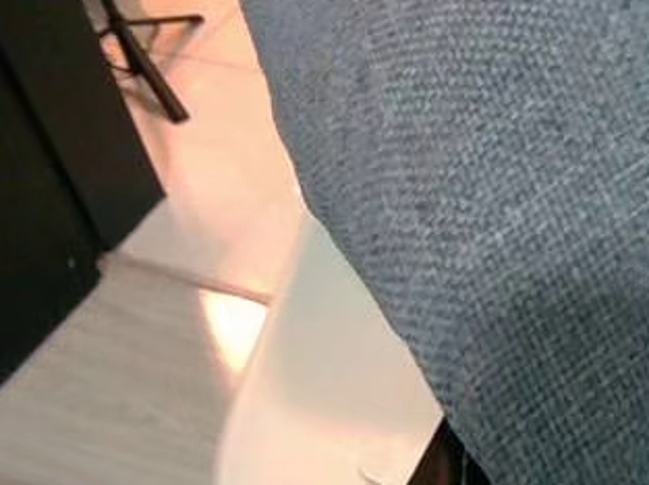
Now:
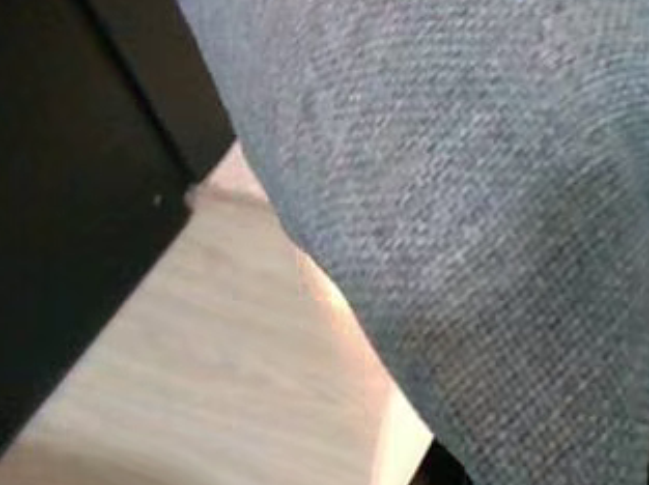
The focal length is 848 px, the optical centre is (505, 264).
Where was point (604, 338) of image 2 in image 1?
moved
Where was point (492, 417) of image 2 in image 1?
moved
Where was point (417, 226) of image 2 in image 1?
moved
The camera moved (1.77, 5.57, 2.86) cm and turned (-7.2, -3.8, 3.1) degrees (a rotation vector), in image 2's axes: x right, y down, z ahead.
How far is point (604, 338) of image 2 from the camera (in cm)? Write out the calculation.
In image 1: it moved, so can't triangulate
Depth ≈ 7.1 cm
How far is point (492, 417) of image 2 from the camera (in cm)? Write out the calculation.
In image 1: it moved, so can't triangulate
Depth ≈ 6.9 cm
